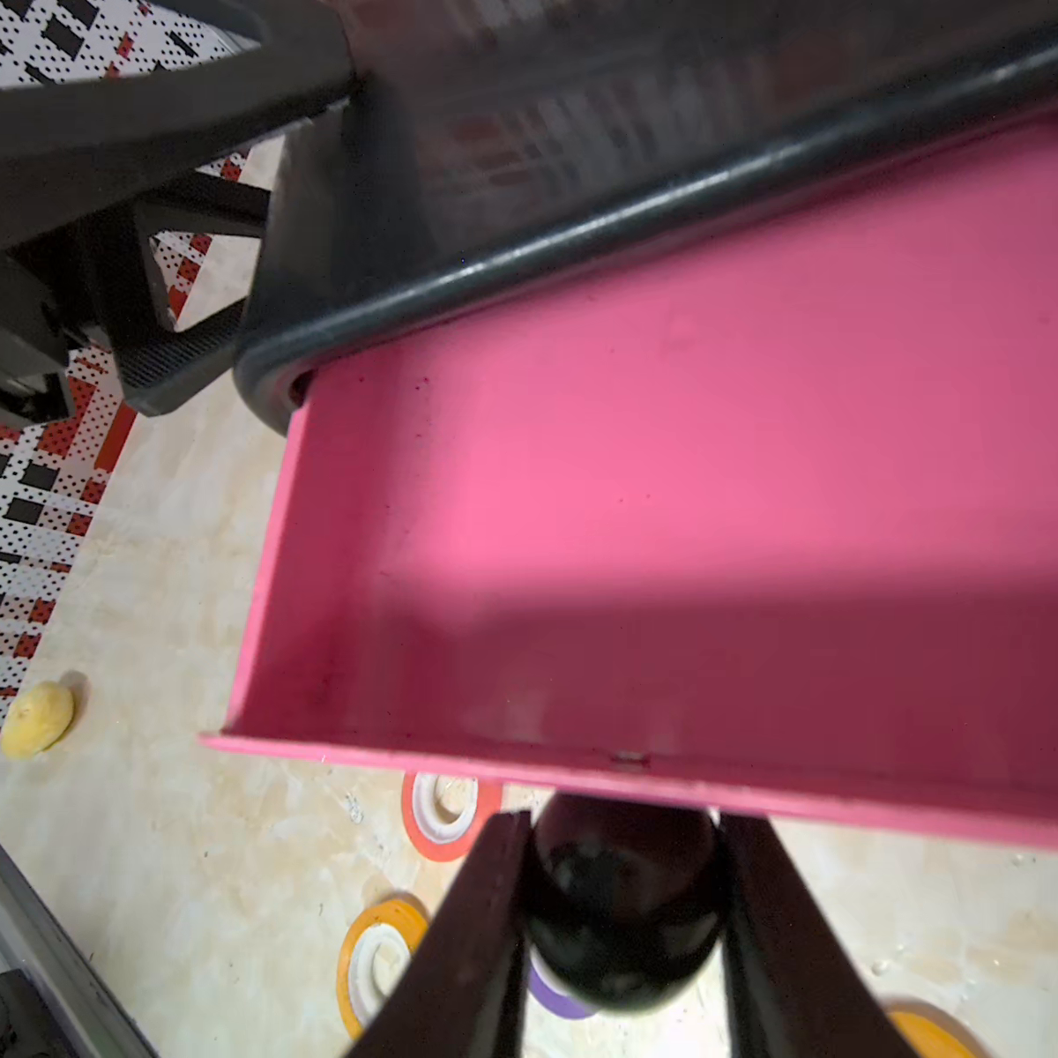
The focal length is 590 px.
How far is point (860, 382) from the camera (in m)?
0.105
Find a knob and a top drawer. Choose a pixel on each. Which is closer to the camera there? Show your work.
Knob: pixel (619, 927), depth ≈ 7.3 cm
Top drawer: pixel (772, 458), depth ≈ 10.9 cm
Comparison: 7.3 < 10.9
Closer: knob
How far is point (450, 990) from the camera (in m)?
0.063
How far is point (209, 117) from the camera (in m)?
0.104
